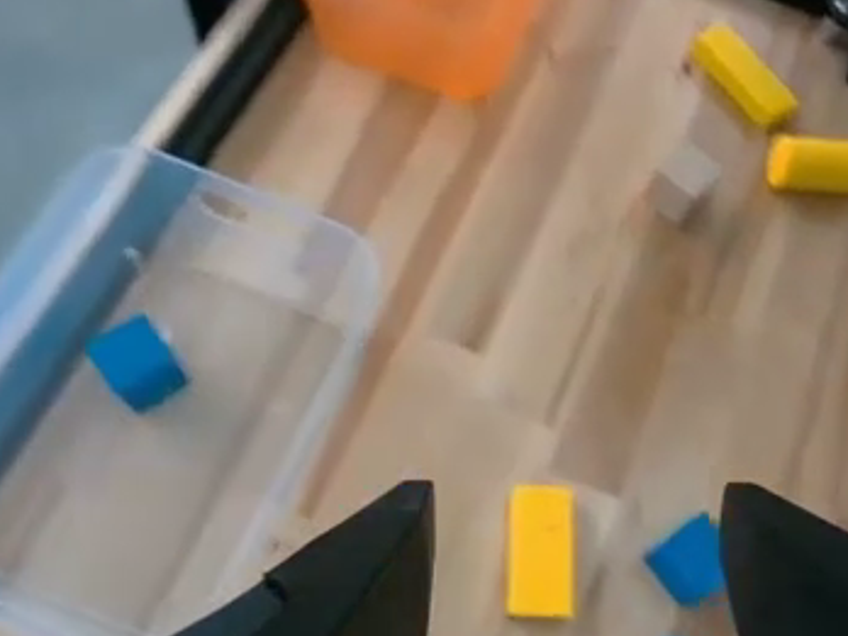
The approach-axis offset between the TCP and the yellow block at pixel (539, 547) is 22.4 centimetres.
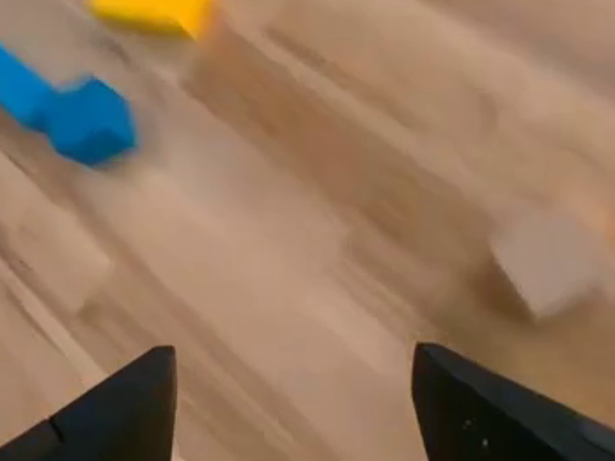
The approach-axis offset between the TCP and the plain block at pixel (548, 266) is 9.9 centimetres.
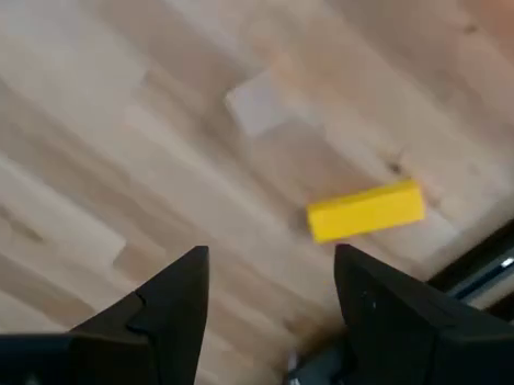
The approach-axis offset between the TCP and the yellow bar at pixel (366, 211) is 12.8 centimetres.
